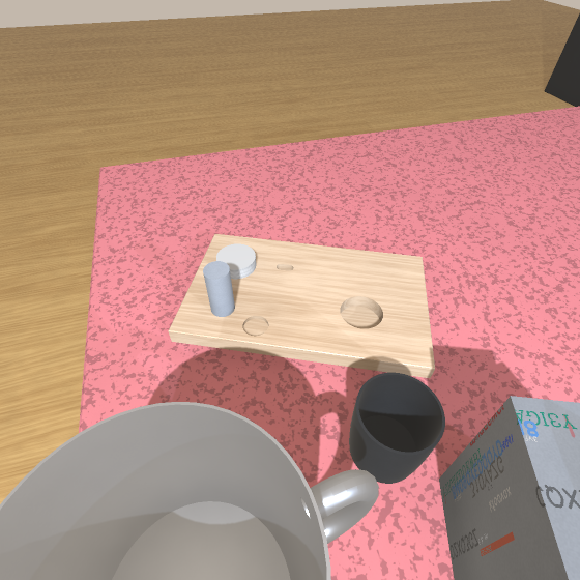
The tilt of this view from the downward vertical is 44°.
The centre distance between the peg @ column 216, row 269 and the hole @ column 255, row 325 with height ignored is 3 cm.
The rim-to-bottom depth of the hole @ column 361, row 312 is 1 cm.
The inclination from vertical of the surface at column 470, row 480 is 0°.
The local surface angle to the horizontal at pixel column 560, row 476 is 0°.
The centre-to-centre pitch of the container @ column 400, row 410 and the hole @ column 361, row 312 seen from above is 9 cm.
